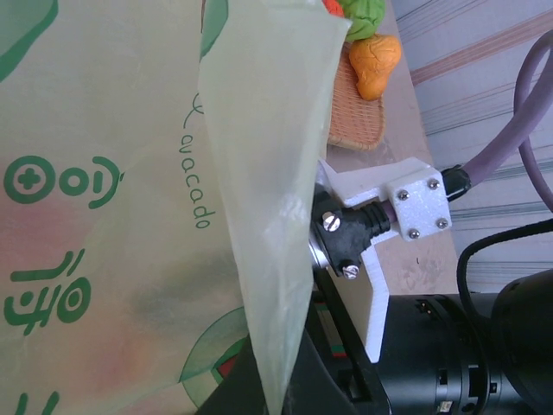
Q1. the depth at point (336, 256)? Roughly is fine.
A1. 0.10 m from the camera.

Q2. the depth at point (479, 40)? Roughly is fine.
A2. 0.58 m from the camera.

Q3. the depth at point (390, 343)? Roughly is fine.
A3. 0.14 m from the camera.

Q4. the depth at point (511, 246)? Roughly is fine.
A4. 0.64 m from the camera.

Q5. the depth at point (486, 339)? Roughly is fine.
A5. 0.14 m from the camera.

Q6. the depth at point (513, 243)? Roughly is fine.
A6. 0.64 m from the camera.

